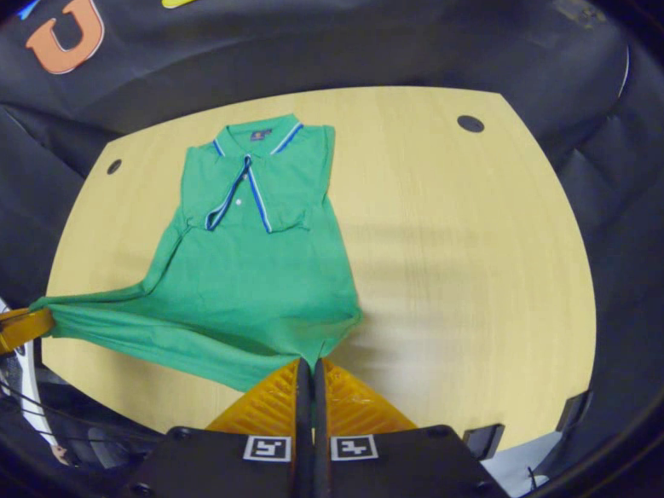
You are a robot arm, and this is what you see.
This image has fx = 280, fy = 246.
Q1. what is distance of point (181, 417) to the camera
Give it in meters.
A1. 0.271 m.

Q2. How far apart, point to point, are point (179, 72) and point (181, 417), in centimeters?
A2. 74.1 cm.

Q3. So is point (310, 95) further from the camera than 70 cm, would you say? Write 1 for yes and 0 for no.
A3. 0

